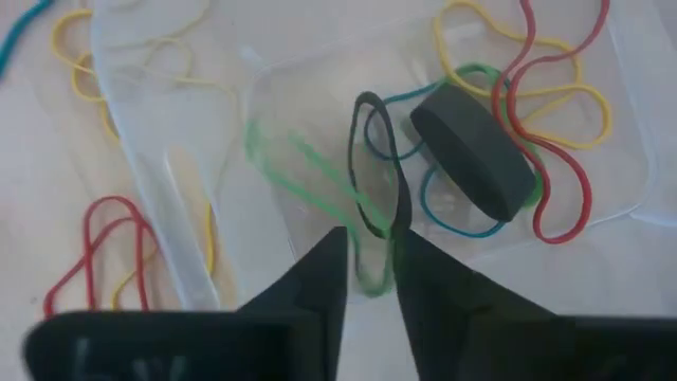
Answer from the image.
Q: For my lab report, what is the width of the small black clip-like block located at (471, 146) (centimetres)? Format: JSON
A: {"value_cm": 2.7}
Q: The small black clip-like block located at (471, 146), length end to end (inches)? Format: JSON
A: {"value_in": 2.2}
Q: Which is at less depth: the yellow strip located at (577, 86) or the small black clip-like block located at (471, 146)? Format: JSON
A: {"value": "small black clip-like block"}
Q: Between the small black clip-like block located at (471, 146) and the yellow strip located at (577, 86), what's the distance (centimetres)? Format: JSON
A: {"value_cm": 6.6}
